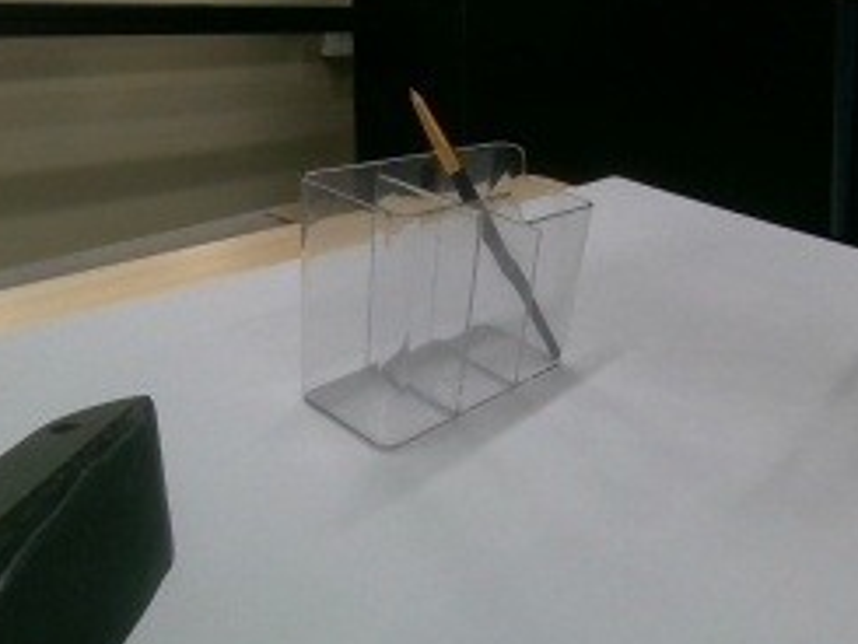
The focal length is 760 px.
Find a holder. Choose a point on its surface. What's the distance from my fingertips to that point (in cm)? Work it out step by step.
Where the fingertips would meet: at (518, 425), depth ≈ 11.4 cm
Holder: at (411, 306), depth ≈ 28.1 cm
Forward = object depth - fingertip depth = 28.1 - 11.4 = 16.7 cm
Right of the fingertips ≈ -2.5 cm
Down from the fingertips ≈ -3.3 cm
Total distance = sqrt(forward^2 + right^2 + down^2) = sqrt(16.7^2 + (-2.5)^2 + (-3.3)^2) = 17.2 cm
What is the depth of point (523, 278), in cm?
32.8
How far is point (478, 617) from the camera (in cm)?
23.9
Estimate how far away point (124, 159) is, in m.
1.559
